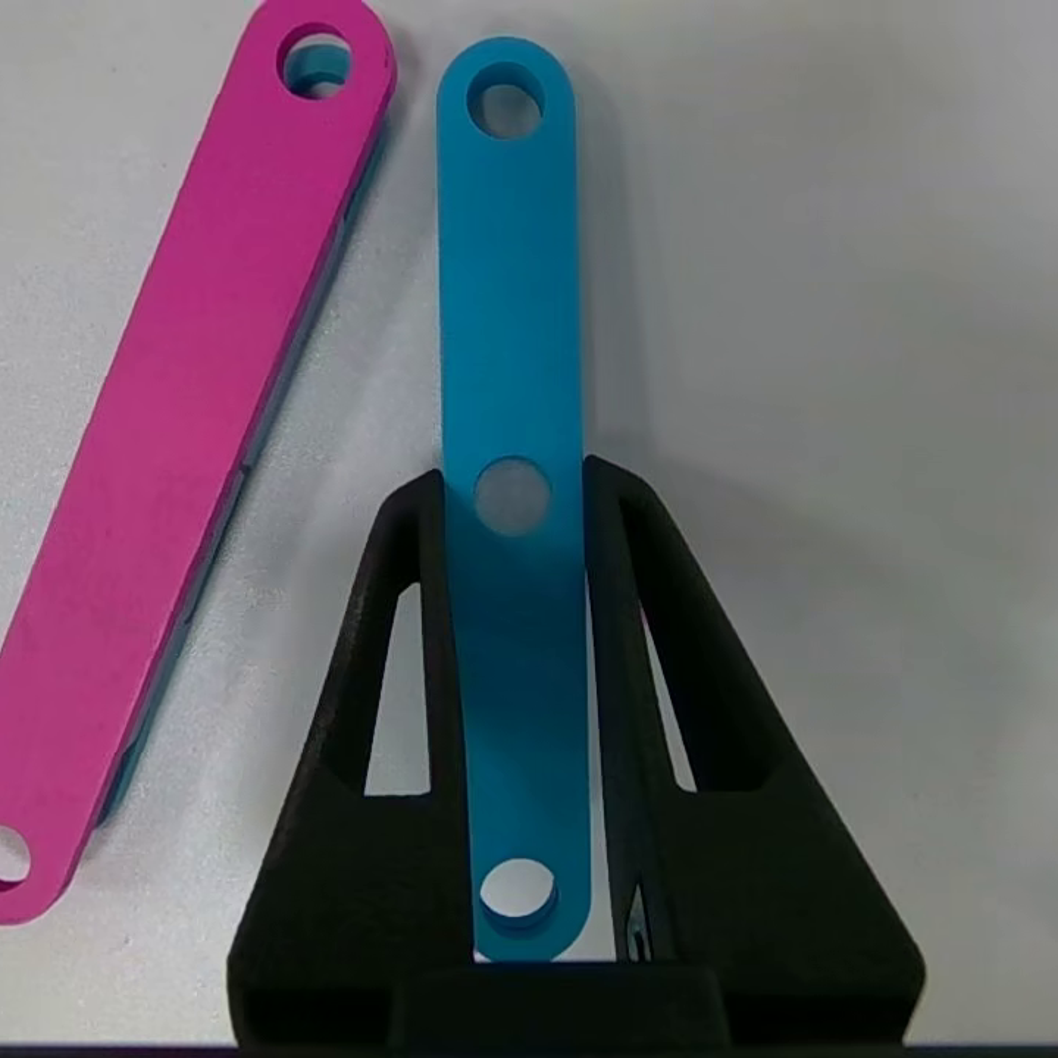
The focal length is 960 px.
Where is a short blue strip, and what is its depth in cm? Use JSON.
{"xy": [509, 294], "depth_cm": 12.2}
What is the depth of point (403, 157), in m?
0.130
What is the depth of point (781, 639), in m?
0.133
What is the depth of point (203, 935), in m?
0.139
